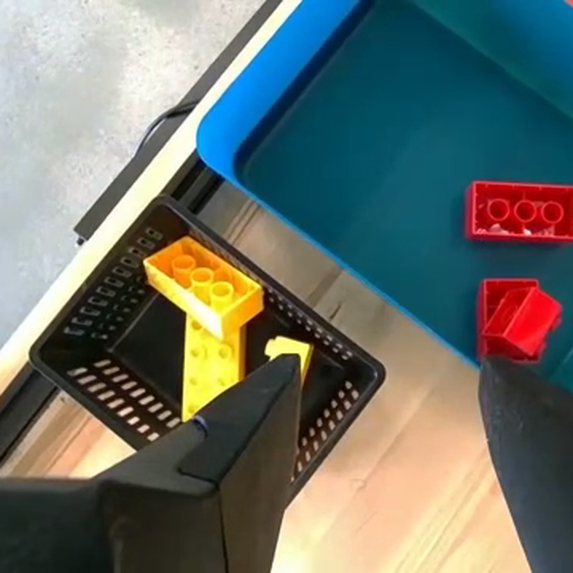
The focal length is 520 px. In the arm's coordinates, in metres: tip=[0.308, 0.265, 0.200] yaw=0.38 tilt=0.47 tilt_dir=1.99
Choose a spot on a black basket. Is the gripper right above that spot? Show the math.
Black basket: at (105, 350)
Where the gripper would land: (379, 366)
Offset right in the picture: about -0.165 m
Offset up in the picture: about 0.009 m
Picture right, in the arm's axes = (cos(yaw), sin(yaw)) = (cos(0.38), sin(0.38)) = (0.929, 0.371)
Picture up, in the arm's axes = (-sin(yaw), cos(yaw)) = (-0.371, 0.929)
Move = offset right * picture right + offset up * picture up = -0.165 * (0.929, 0.371) + 0.009 * (-0.371, 0.929) = (-0.157, -0.053) m
Goal = tip + move = (0.308, 0.265) + (-0.157, -0.053) = (0.151, 0.212) m
Length of the move = sqrt((-0.157)^2 + (-0.053)^2) = 0.166 m
Lined up (within 0.02 m)? 0.166 >= 0.02, so no
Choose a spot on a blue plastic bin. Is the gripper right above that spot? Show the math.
Blue plastic bin: at (400, 101)
Where the gripper would land: (379, 366)
Offset right in the picture: about 0.017 m
Offset up in the picture: about 0.170 m
Picture right, in the arm's axes = (cos(yaw), sin(yaw)) = (cos(0.38), sin(0.38)) = (0.929, 0.371)
Picture up, in the arm's axes = (-sin(yaw), cos(yaw)) = (-0.371, 0.929)
Move = offset right * picture right + offset up * picture up = 0.017 * (0.929, 0.371) + 0.170 * (-0.371, 0.929) = (-0.047, 0.164) m
Goal = tip + move = (0.308, 0.265) + (-0.047, 0.164) = (0.261, 0.429) m
Length of the move = sqrt((-0.047)^2 + 0.164^2) = 0.171 m
Lined up (within 0.02 m)? 0.171 >= 0.02, so no
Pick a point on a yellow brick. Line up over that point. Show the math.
Yellow brick: at (191, 276)
Where the gripper would land: (379, 366)
Offset right in the picture: about -0.104 m
Offset up in the picture: about 0.050 m
Picture right, in the arm's axes = (cos(yaw), sin(yaw)) = (cos(0.38), sin(0.38)) = (0.929, 0.371)
Picture up, in the arm's axes = (-sin(yaw), cos(yaw)) = (-0.371, 0.929)
Move = offset right * picture right + offset up * picture up = -0.104 * (0.929, 0.371) + 0.050 * (-0.371, 0.929) = (-0.115, 0.008) m
Goal = tip + move = (0.308, 0.265) + (-0.115, 0.008) = (0.193, 0.273) m
Length of the move = sqrt((-0.115)^2 + 0.008^2) = 0.115 m
Lined up before moving (within 0.02 m)? 0.115 >= 0.02, so no
